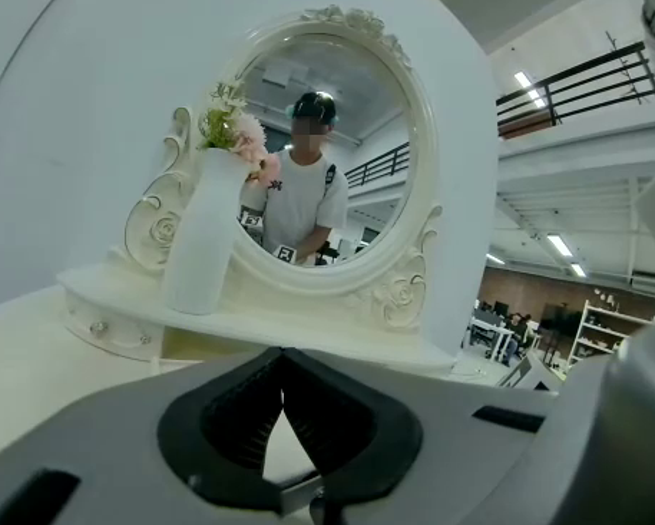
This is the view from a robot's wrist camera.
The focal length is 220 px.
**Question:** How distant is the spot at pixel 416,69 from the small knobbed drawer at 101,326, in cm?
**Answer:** 85 centimetres or so.

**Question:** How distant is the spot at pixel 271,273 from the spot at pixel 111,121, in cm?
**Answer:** 44 centimetres or so.

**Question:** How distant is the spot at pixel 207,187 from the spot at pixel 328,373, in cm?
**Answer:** 28 centimetres or so.

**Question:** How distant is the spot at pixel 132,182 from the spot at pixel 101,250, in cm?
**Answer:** 14 centimetres or so.

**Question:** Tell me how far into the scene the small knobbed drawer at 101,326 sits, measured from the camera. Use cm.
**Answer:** About 19 centimetres from the camera.

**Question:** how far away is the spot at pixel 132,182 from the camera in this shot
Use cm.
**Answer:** That's 27 centimetres.

